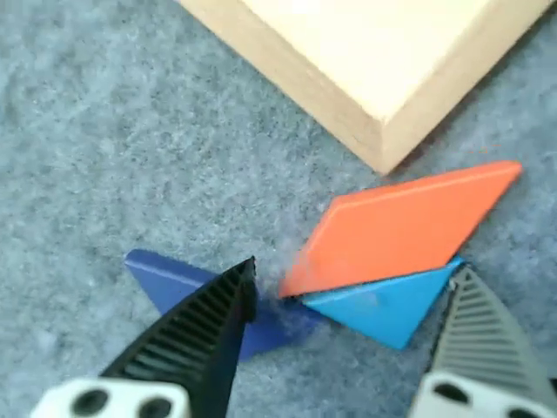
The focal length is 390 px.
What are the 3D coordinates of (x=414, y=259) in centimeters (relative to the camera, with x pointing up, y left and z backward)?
(-1.4, -3.8, -11.0)

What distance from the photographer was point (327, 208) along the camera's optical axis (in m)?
0.116

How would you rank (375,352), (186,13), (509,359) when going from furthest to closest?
(375,352) > (186,13) > (509,359)

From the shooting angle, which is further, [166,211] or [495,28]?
[166,211]

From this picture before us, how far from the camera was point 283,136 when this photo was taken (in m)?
0.111

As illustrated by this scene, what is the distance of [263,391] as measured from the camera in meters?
0.140

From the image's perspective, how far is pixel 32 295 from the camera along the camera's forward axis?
13.6 cm

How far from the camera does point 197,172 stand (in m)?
0.117

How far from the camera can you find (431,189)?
10.3 cm

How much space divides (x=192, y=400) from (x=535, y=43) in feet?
0.373

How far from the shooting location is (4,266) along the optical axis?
0.133m

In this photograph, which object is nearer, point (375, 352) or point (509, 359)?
point (509, 359)

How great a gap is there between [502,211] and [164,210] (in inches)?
3.92

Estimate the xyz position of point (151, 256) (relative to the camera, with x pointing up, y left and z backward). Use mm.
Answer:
(-15, 40, -125)

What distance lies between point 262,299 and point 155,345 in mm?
45

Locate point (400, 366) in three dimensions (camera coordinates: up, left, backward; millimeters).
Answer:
(-52, -40, -131)

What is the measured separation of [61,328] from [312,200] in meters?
0.100

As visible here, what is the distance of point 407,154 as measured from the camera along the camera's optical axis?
10.6 cm

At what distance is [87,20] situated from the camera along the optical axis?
10.6 cm

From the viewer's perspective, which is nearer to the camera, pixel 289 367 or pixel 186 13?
pixel 186 13

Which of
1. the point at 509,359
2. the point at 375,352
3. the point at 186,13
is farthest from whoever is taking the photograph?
the point at 375,352

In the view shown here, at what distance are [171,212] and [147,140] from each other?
0.90 inches

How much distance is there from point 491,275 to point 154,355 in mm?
98
